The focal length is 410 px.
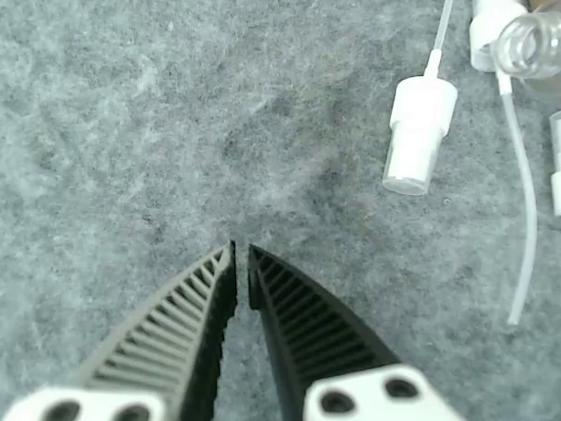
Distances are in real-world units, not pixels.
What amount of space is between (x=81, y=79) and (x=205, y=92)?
0.048 metres

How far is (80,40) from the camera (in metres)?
0.165

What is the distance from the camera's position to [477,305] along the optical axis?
0.152 meters

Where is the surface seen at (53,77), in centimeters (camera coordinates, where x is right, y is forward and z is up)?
(-8.8, 16.1, 5.2)

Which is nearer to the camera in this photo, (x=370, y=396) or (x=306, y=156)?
(x=370, y=396)

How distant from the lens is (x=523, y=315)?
0.501 feet

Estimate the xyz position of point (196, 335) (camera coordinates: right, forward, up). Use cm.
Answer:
(-1.9, 9.4, -2.8)

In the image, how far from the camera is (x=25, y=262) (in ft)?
0.480

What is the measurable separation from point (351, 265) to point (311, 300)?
0.049 m

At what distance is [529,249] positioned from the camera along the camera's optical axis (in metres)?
0.158

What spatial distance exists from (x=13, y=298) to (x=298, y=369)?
113 millimetres

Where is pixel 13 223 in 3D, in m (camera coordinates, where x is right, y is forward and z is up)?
(-0.096, 0.149, -0.005)

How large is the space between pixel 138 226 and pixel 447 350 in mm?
120

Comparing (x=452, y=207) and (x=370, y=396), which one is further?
(x=452, y=207)

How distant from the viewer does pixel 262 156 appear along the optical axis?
0.521 feet

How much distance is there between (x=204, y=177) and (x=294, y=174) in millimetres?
34

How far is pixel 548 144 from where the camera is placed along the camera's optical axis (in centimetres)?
16.7

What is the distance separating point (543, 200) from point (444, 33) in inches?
3.09

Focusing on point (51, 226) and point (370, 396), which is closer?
point (370, 396)

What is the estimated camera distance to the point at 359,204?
0.158 m

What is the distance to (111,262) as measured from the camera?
5.81 inches
